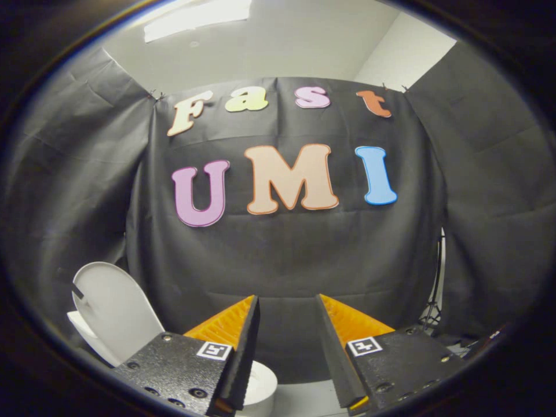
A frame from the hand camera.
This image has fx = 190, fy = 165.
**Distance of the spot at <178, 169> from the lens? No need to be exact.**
Close to 86 centimetres.

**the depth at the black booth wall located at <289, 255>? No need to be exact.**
About 70 centimetres from the camera.

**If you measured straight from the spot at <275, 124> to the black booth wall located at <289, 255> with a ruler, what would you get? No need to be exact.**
Estimated: 72 centimetres.

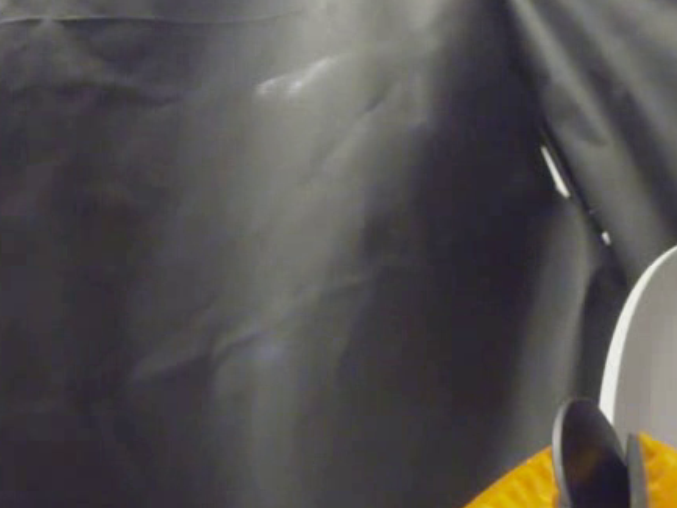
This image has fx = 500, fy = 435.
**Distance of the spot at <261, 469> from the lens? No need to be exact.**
Close to 45 centimetres.

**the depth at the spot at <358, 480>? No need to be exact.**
About 44 centimetres from the camera.

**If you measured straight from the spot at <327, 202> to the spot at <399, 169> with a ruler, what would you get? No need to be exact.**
Estimated: 9 centimetres.

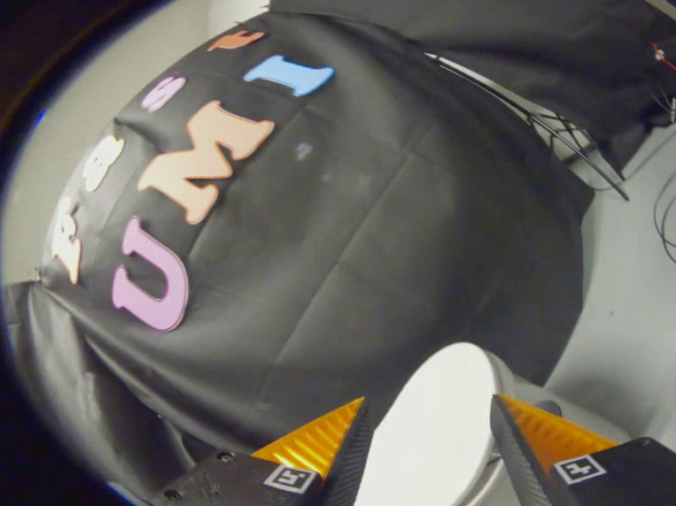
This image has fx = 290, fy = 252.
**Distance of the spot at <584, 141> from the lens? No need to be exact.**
Close to 73 centimetres.

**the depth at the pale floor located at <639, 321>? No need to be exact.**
About 28 centimetres from the camera.

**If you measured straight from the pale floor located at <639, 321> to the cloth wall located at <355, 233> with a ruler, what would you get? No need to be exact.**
Estimated: 64 centimetres.

